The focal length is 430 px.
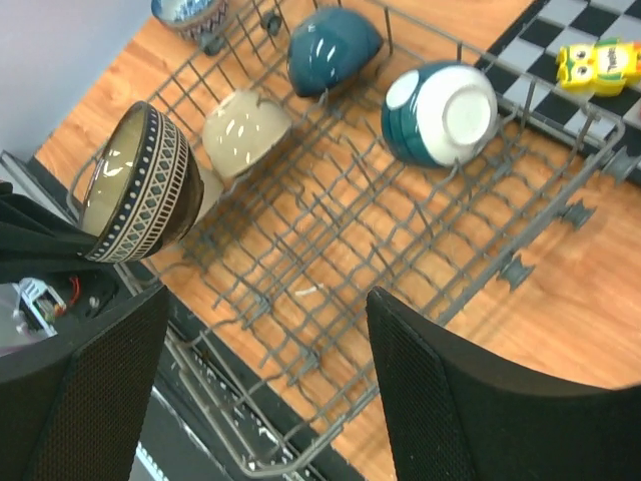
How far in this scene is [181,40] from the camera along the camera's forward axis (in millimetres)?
694

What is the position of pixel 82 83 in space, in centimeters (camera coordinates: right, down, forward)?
(-44.4, -29.3, 76.3)

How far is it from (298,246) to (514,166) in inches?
9.90

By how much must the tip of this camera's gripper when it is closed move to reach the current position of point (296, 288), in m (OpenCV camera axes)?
(-0.009, 0.036, 0.351)

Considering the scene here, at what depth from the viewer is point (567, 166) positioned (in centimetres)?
46.2

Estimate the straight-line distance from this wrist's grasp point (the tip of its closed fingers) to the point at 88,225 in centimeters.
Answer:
19.0

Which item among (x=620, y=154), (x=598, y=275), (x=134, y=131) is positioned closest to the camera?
(x=134, y=131)

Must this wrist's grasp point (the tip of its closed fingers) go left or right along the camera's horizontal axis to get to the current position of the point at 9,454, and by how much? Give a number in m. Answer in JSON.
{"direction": "left", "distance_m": 0.028}

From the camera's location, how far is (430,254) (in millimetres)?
472

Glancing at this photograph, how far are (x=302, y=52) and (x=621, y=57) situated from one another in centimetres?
32.1

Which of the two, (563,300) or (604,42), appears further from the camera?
(604,42)

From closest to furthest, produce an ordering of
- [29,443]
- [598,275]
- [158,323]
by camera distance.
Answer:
[29,443] < [158,323] < [598,275]

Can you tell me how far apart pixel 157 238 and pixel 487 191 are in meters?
0.355

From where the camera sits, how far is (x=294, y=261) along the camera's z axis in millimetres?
508

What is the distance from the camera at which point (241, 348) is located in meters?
0.493

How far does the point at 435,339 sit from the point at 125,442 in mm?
83

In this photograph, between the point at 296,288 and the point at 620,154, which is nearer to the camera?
the point at 620,154

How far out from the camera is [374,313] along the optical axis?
5.54 inches

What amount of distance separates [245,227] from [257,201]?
0.123 ft

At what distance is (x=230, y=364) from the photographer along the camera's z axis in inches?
19.35

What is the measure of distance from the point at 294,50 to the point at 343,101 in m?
0.097

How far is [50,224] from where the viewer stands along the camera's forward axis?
11.03 inches

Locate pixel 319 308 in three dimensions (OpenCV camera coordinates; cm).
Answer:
(-0.2, 7.5, 48.0)

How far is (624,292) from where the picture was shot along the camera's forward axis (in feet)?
1.366

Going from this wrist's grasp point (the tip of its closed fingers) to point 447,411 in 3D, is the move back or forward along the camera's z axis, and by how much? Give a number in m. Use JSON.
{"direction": "back", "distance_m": 0.068}

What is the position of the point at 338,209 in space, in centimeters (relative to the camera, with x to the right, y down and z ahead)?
(2.0, -3.6, 51.9)

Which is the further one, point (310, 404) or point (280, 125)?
point (280, 125)
